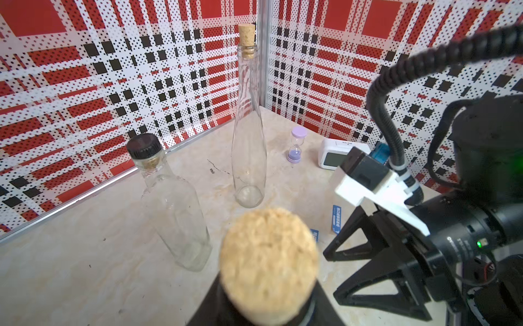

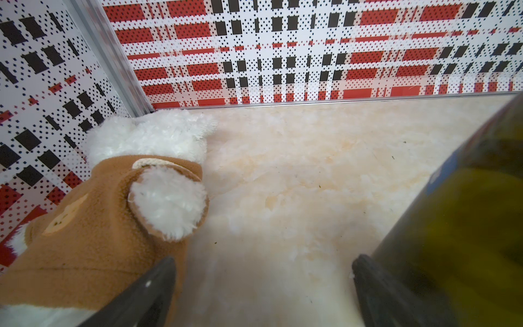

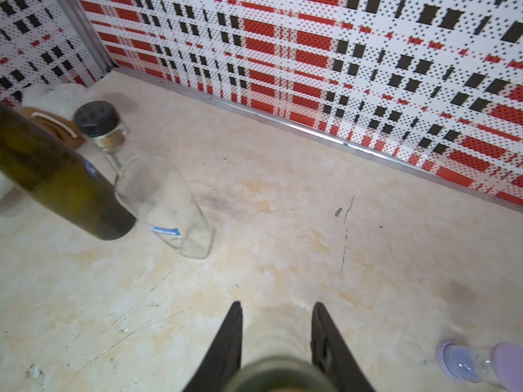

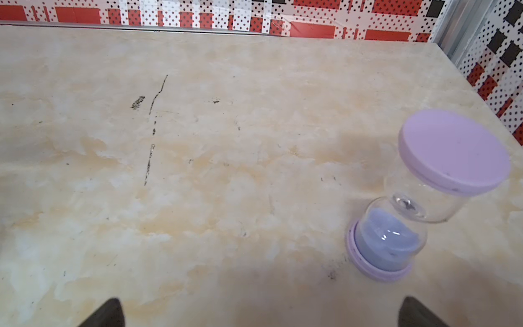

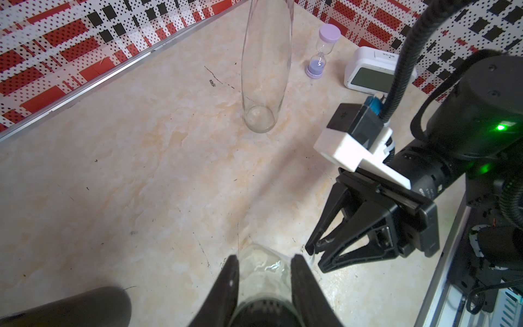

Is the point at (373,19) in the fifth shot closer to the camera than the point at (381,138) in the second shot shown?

no

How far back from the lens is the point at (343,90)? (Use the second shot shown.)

17.8 inches

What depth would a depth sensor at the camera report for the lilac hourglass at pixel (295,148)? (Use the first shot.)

21.4 inches

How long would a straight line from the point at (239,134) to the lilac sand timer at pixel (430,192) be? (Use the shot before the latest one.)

6.8 inches

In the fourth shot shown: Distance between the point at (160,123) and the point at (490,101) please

16.5 inches

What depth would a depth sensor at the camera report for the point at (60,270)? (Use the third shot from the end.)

15.2 inches

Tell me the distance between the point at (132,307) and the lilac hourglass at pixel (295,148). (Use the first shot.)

18.6 inches

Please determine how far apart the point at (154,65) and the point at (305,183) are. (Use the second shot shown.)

15.7 inches

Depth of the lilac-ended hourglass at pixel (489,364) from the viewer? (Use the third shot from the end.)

9.0 inches

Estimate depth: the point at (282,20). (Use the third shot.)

16.0 inches

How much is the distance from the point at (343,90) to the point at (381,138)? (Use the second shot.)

7.5 inches

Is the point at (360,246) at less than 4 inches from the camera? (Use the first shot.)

no

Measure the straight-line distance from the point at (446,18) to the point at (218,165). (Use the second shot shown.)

19.9 inches

